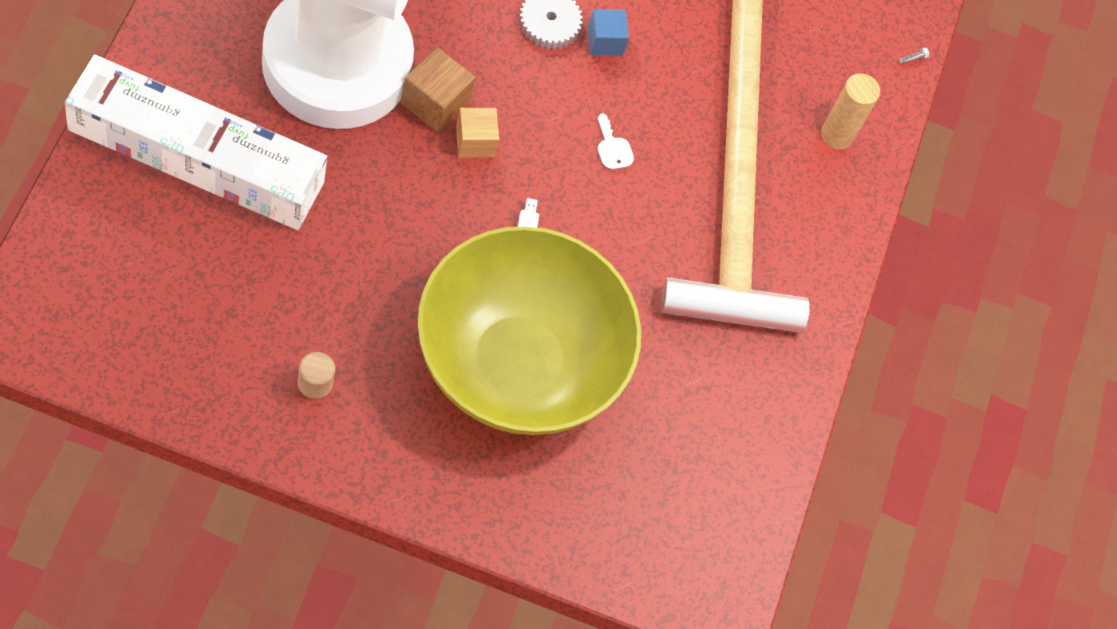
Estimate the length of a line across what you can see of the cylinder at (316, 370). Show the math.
Actual size ≈ 3.4 cm
Endpoints: (312, 398), (319, 352)
Apparent size = sqrt((319 - 312)^2 + (398 - 352)^2) = 47 px
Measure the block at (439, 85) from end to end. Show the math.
Actual size ≈ 5.2 cm
Endpoints: (416, 115), (458, 63)
Apparent size = sqrt((458 - 416)^2 + (115 - 63)^2) = 67 px
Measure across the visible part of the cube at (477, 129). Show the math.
Actual size ≈ 3.8 cm
Endpoints: (477, 108), (477, 157)
Apparent size = 157 - 108 = 49 px
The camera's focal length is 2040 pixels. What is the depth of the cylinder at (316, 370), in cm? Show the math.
Depth = focal length * actual size / apparent size = 2040 * 3.4 / 47 = 147.6 cm
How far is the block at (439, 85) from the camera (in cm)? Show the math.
Depth = focal length * actual size / apparent size = 2040 * 5.2 / 67 = 158.3 cm
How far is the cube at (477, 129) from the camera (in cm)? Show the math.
Depth = focal length * actual size / apparent size = 2040 * 3.8 / 49 = 158.2 cm
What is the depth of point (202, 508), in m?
2.268
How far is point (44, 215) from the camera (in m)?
1.510
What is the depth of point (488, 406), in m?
1.491
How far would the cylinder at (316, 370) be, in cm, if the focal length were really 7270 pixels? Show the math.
Depth = focal length * actual size / apparent size = 7270 * 3.4 / 47 = 525.9 cm
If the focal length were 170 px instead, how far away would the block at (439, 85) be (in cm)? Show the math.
Depth = focal length * actual size / apparent size = 170 * 5.2 / 67 = 13.2 cm
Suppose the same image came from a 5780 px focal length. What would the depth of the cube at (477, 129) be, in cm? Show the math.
Depth = focal length * actual size / apparent size = 5780 * 3.8 / 49 = 448.2 cm
